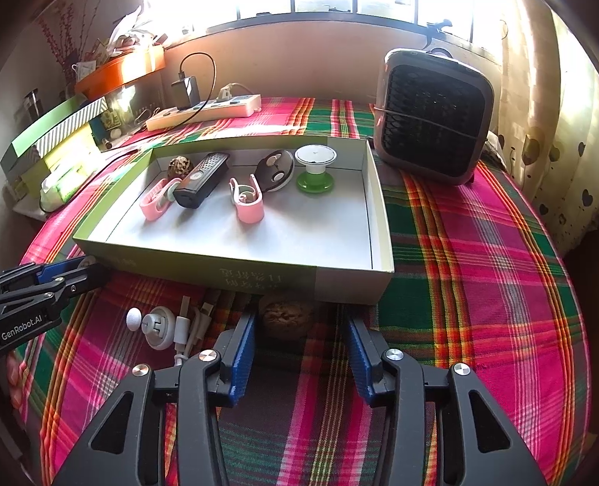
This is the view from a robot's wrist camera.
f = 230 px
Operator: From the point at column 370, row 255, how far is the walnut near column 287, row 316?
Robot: Roughly 7.5 cm
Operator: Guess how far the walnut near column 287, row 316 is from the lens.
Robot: Roughly 10.7 cm
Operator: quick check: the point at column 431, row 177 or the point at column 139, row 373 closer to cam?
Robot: The point at column 139, row 373
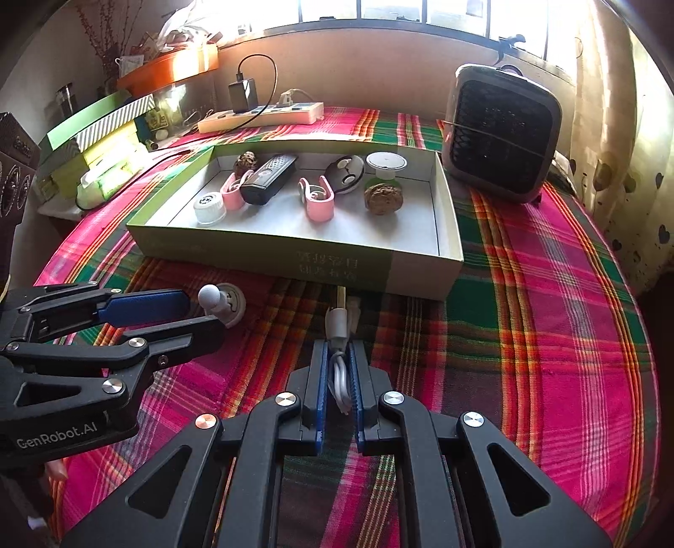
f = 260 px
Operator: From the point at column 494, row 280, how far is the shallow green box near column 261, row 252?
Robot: Roughly 15.5 cm
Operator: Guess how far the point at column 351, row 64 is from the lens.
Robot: Roughly 42.0 cm
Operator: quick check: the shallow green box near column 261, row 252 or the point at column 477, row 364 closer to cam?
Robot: The point at column 477, row 364
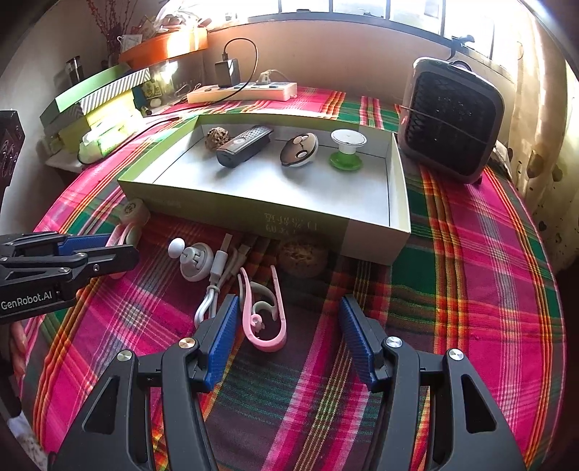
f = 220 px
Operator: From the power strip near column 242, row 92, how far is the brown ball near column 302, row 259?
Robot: Roughly 41.7 cm
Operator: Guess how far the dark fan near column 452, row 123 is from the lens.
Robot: Roughly 15.9 cm
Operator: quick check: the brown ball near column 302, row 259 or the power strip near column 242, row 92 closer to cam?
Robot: The brown ball
